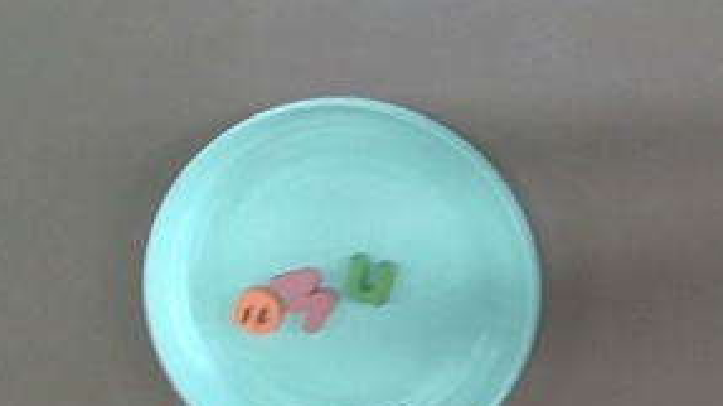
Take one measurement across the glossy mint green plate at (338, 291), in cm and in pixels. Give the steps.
Real size ≈ 20.0 cm
Opposite edges: (144, 287), (540, 287)
Apparent size = 540 − 144 = 396 px
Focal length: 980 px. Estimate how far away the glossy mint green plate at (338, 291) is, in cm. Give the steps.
Depth = focal length × real size / apparent size = 980 × 20.0 / 396 = 49.5 cm
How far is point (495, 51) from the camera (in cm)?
49.7
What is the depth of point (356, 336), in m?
0.517
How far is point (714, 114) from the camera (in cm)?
50.1
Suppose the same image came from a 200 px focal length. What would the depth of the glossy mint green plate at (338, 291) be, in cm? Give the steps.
Depth = focal length × real size / apparent size = 200 × 20.0 / 396 = 10.1 cm
